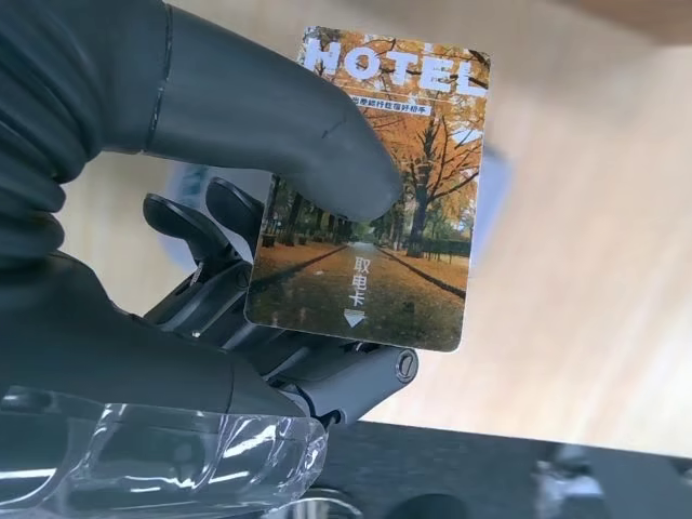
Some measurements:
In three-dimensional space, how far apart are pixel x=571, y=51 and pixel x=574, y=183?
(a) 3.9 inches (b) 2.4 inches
b
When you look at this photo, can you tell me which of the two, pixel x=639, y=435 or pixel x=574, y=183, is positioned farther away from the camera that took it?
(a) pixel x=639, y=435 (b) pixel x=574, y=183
a
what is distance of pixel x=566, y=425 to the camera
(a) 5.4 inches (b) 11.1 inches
b
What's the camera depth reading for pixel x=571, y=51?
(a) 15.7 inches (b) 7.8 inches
b
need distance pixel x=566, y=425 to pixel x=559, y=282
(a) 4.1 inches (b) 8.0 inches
a
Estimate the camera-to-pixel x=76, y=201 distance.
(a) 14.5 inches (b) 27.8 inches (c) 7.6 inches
c
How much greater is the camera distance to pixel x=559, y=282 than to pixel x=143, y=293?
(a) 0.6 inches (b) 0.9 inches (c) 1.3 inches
c
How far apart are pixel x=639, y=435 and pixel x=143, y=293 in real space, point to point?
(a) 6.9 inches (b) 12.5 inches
b
